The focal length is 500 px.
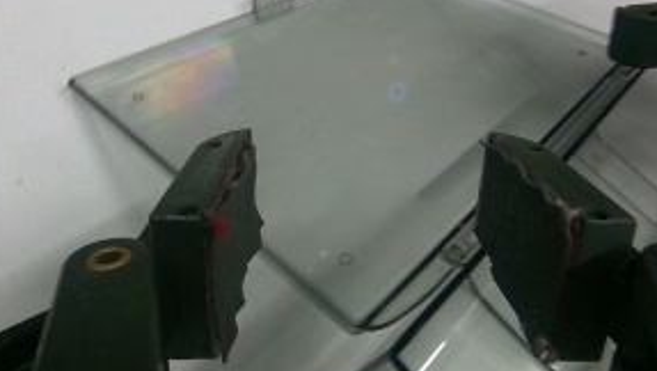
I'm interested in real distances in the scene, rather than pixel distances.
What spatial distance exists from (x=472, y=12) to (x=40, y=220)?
0.23 metres

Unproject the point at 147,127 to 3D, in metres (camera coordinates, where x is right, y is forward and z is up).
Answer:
(-0.060, 0.164, 0.020)

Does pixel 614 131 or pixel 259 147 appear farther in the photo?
pixel 614 131

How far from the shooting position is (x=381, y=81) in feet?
0.69

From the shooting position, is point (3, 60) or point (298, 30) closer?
point (3, 60)

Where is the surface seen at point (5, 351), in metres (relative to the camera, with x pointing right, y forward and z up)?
(-0.041, 0.064, -0.021)

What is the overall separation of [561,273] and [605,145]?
0.19 m

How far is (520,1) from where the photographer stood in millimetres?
284

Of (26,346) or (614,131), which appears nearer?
(26,346)

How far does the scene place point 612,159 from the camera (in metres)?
0.23

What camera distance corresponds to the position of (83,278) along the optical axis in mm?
66

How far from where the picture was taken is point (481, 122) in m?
0.22

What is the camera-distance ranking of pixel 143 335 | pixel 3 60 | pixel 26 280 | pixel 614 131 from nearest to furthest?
1. pixel 143 335
2. pixel 26 280
3. pixel 3 60
4. pixel 614 131

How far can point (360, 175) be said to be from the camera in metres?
0.18

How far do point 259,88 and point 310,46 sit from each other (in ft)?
0.12

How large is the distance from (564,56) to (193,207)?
0.834 ft

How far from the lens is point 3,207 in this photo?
137mm

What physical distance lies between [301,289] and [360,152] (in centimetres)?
6.0

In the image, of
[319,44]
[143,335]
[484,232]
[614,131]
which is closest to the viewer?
[143,335]

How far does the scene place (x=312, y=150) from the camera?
0.18m

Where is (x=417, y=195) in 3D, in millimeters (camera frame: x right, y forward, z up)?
(33, 183, -4)

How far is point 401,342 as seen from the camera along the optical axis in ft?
0.48

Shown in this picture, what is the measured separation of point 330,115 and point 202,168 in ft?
0.37
